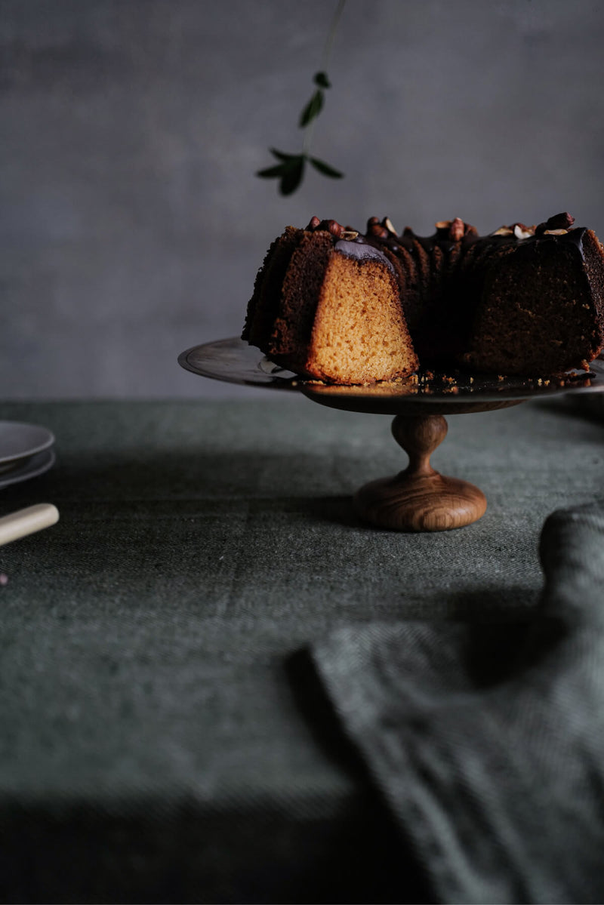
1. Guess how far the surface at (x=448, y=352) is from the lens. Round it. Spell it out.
Eighty-four centimetres.
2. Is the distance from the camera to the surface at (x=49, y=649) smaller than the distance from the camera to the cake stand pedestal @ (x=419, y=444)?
Yes.
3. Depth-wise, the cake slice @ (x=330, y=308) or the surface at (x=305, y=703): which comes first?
The surface at (x=305, y=703).
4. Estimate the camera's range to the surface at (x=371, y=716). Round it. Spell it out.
Fifty-five centimetres.
